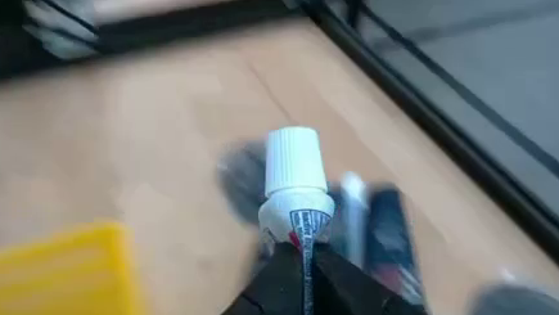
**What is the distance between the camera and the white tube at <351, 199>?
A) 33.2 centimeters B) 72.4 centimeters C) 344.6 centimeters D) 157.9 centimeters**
A

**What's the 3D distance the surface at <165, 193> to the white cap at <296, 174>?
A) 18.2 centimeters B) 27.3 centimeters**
B

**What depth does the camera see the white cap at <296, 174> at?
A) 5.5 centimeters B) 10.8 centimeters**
B

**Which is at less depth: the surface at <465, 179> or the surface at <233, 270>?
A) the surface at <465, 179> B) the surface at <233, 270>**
B

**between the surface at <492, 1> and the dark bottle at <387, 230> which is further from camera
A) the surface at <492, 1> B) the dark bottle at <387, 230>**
A

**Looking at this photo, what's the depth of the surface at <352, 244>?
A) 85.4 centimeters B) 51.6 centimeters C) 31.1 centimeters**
C

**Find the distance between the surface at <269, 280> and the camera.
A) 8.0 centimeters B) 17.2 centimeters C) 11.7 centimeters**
A

